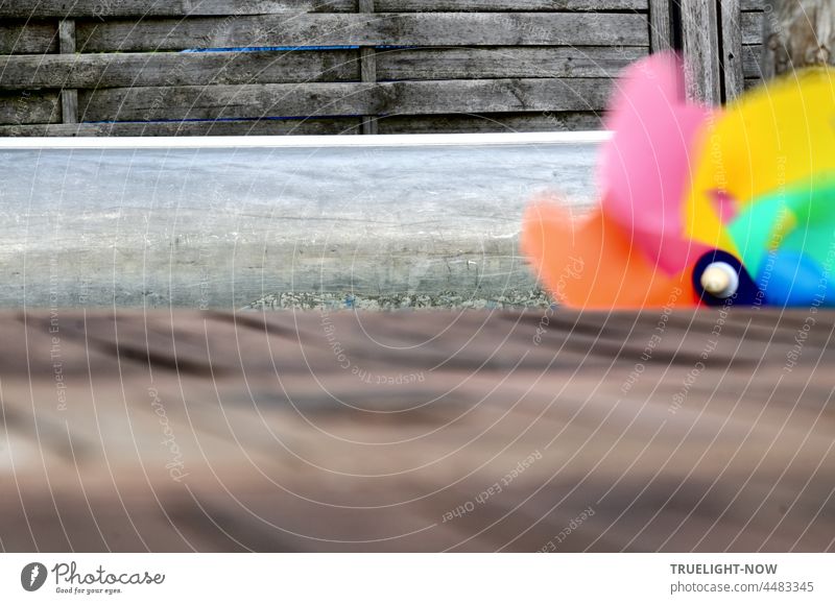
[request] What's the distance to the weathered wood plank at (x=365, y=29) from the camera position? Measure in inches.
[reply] 136in
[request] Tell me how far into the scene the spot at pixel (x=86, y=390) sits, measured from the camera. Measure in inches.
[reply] 71in
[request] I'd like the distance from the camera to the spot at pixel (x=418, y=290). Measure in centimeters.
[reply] 205cm
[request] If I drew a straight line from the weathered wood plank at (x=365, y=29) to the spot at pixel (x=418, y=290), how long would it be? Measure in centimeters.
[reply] 156cm
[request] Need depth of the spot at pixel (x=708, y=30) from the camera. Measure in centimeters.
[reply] 302cm
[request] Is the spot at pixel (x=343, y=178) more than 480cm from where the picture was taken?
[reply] no
